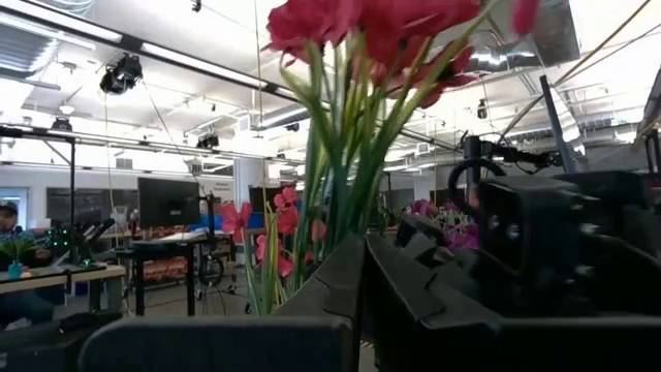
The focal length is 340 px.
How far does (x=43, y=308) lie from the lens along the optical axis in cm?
251.9

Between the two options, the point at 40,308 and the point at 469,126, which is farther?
the point at 469,126

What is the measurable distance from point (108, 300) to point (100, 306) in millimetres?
130

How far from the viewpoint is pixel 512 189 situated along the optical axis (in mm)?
171

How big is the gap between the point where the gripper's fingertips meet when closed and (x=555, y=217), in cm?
10.6

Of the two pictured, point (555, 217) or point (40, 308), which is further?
point (40, 308)

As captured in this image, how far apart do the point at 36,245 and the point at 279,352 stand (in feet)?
9.804

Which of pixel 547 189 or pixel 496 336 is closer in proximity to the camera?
pixel 496 336

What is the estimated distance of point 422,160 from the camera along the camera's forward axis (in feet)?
15.568

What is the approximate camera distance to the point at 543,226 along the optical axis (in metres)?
0.158

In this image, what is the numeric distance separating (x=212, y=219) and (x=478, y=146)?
103.47 inches

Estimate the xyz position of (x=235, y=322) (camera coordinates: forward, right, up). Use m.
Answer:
(0.034, -0.010, -0.014)

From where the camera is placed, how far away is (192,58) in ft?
8.479

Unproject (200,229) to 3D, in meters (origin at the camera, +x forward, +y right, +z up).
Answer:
(3.099, -1.232, -0.378)

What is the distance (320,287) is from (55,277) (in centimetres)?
255.9

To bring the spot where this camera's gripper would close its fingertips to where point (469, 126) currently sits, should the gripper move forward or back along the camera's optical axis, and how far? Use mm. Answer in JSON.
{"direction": "forward", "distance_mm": 4422}

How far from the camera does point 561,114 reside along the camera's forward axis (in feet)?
3.229

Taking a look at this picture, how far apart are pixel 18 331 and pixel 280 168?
11.757 ft

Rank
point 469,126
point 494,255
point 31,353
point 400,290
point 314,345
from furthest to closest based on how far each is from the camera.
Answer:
point 469,126 → point 31,353 → point 494,255 → point 400,290 → point 314,345

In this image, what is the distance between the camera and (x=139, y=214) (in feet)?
8.820

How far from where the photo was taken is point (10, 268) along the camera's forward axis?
202.6 cm

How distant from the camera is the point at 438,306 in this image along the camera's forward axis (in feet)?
0.199

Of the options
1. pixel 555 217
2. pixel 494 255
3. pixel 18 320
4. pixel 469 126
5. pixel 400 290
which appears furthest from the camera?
pixel 469 126

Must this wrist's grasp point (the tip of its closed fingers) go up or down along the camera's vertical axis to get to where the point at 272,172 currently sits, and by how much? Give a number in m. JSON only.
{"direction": "up", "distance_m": 0.279}

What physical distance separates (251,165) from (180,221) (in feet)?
7.141

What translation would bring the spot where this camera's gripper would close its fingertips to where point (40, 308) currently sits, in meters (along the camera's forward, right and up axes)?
(2.396, -2.226, -0.883)

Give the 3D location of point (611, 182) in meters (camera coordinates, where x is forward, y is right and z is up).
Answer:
(0.203, 0.171, 0.004)
